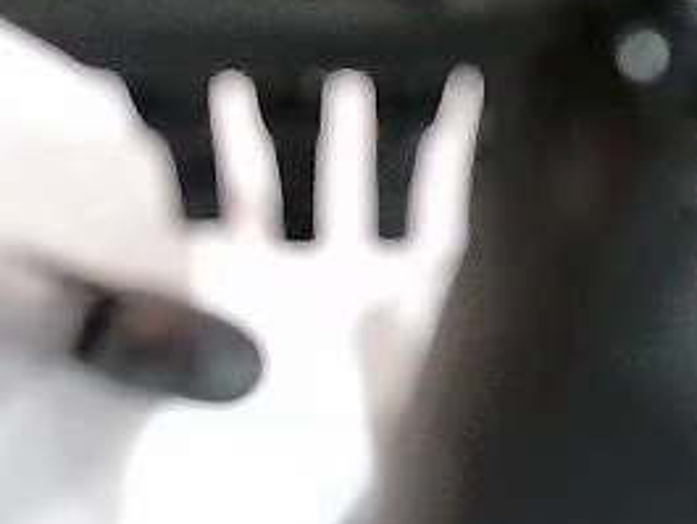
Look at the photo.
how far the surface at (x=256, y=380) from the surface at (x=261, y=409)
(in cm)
Roughly 2.4cm.

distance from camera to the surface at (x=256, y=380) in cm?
Roughly 49.4cm.

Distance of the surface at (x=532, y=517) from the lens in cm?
Roughly 6.6cm.

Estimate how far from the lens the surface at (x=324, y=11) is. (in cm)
Roughly 6.1cm.

